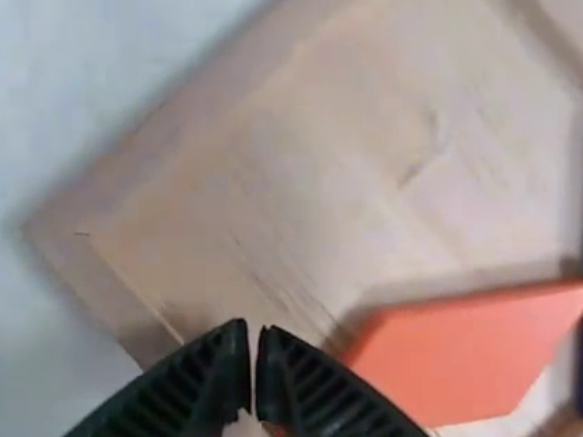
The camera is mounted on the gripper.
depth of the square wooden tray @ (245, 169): 0.14 m
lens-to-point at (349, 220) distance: 0.14 m
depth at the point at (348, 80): 0.15 m
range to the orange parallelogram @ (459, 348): 0.14 m
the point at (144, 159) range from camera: 0.14 m
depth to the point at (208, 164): 0.14 m
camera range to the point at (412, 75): 0.15 m
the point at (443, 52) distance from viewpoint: 0.15 m
